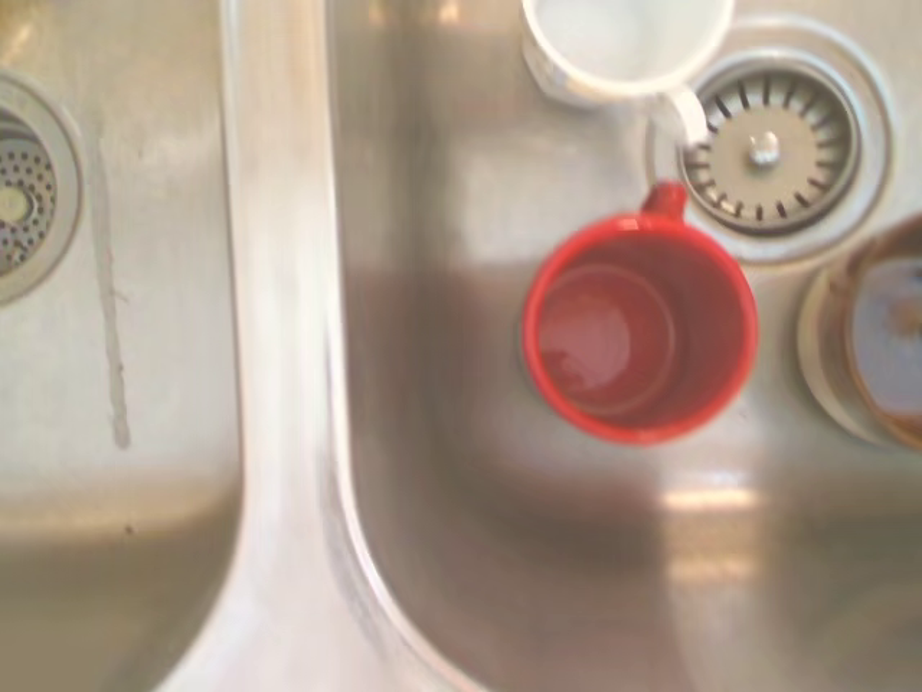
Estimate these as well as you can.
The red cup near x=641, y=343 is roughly 9.1 centimeters across.
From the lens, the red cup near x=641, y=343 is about 42.0 centimeters away.
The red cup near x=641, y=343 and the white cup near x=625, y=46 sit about 13.8 centimeters from each other.
